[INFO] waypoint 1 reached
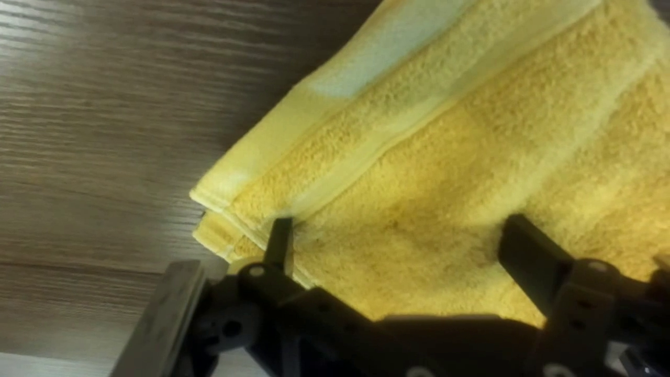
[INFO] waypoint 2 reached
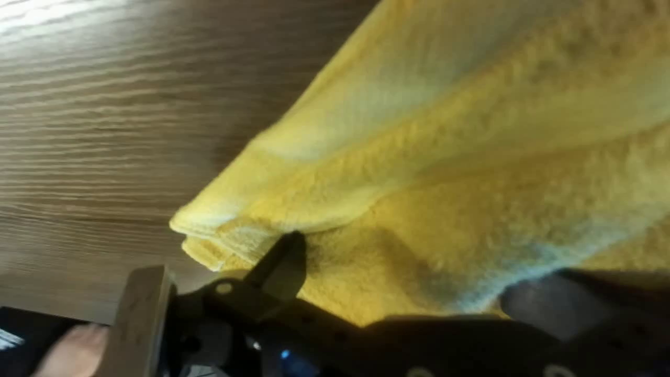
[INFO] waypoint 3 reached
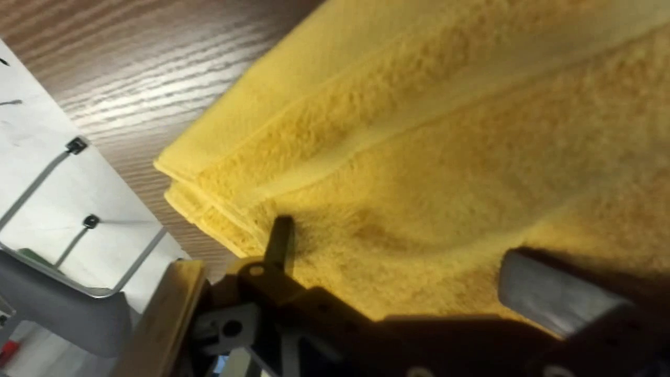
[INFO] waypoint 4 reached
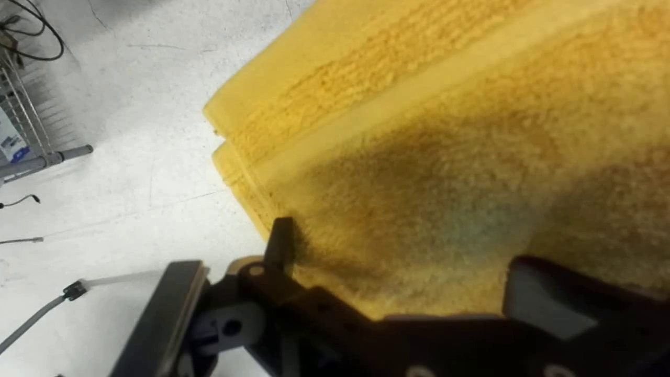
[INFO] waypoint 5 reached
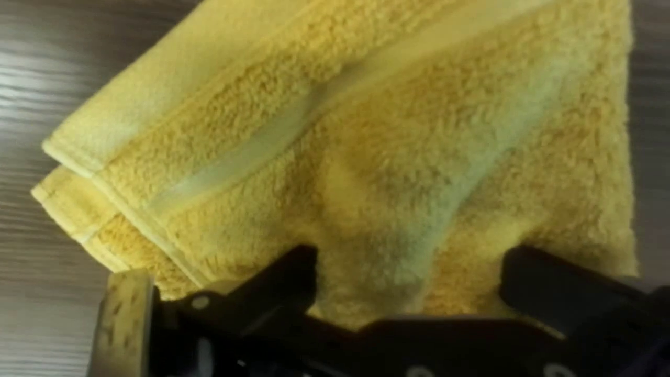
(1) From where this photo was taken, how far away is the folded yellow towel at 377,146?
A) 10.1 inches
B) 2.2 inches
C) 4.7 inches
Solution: C
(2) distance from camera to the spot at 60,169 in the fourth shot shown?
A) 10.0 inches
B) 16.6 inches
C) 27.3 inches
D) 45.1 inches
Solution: D
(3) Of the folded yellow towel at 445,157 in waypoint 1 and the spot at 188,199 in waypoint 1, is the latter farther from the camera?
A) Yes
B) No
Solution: A
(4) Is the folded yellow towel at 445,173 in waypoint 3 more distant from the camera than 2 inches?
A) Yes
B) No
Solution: A
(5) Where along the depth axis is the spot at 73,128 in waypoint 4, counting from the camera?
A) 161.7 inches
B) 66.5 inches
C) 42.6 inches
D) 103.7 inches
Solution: C
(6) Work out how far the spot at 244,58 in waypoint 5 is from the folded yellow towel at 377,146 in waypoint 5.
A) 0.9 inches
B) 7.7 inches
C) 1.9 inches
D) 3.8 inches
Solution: C
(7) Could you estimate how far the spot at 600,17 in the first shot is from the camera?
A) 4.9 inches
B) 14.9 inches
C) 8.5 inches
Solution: A
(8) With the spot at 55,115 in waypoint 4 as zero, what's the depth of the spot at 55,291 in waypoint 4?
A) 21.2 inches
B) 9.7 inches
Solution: B
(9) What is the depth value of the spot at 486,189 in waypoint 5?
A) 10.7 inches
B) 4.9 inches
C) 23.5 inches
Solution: B
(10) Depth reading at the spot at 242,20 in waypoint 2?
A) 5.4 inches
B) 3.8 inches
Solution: B
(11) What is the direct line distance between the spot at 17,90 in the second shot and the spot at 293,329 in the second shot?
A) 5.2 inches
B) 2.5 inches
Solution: A
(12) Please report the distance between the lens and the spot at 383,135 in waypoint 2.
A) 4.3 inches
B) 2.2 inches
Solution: A
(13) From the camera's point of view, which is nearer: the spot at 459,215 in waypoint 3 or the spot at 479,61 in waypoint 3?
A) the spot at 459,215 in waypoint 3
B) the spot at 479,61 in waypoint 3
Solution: B
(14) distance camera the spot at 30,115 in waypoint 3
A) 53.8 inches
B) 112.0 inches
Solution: A
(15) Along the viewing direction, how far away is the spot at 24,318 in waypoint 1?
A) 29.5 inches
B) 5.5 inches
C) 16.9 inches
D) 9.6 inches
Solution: D
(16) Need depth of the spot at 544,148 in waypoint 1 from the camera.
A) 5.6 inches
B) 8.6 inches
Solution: A
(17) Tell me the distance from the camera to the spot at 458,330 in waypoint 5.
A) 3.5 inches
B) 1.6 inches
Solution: A
